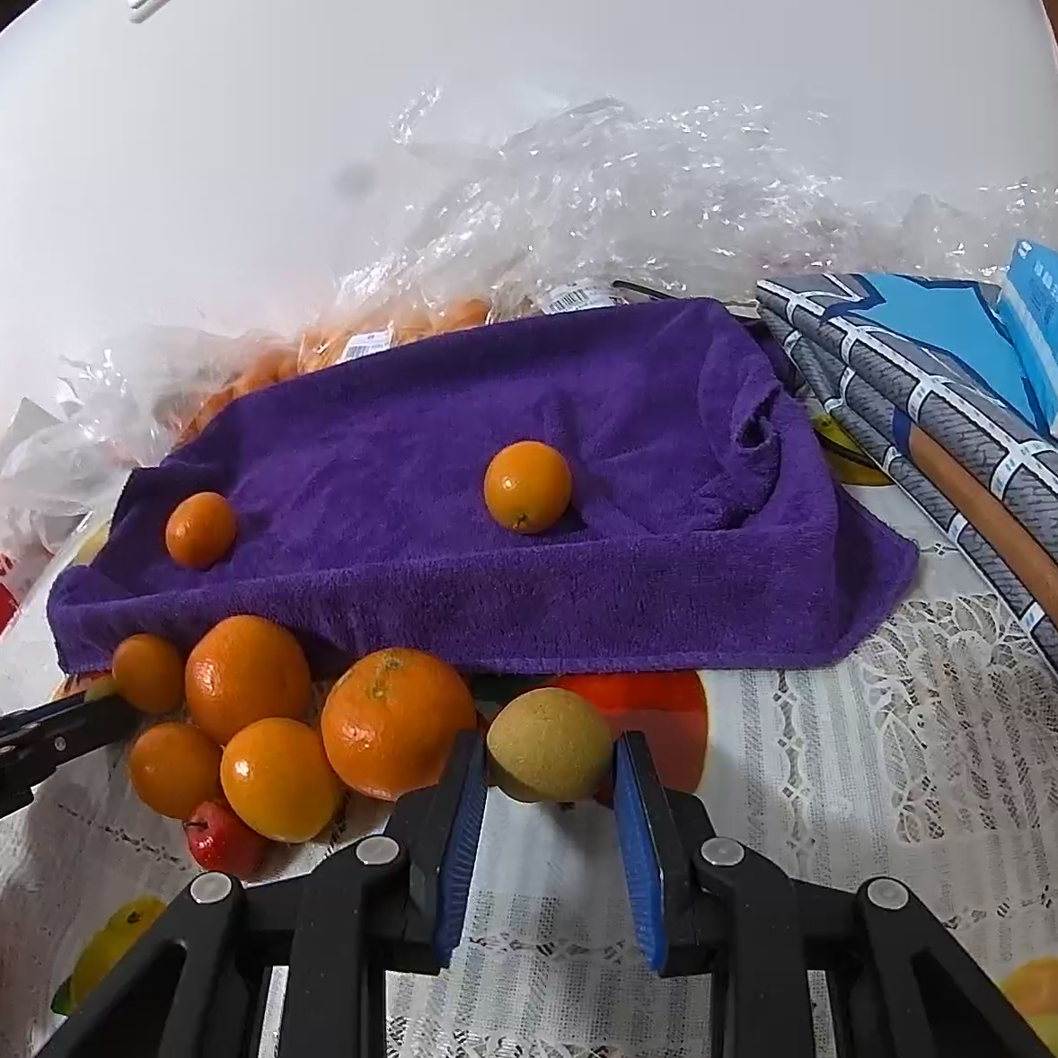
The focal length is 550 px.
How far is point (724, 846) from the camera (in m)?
0.076
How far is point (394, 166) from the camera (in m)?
0.333
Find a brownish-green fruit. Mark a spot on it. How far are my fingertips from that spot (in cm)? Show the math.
Where the fingertips would meet: at (554, 758), depth ≈ 12.9 cm
Brownish-green fruit: at (551, 746), depth ≈ 11.1 cm
Ahead = object depth - fingertip depth = 11.1 - 12.9 = -1.8 cm
Right of the fingertips ≈ -0.1 cm
Down from the fingertips ≈ -0.8 cm
Distance = √(ahead² + right² + down²) = √((-1.8)² + (-0.1)² + (-0.8)²) = 2.0 cm
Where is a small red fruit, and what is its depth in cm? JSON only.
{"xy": [221, 836], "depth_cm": 12.4}
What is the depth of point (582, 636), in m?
0.149
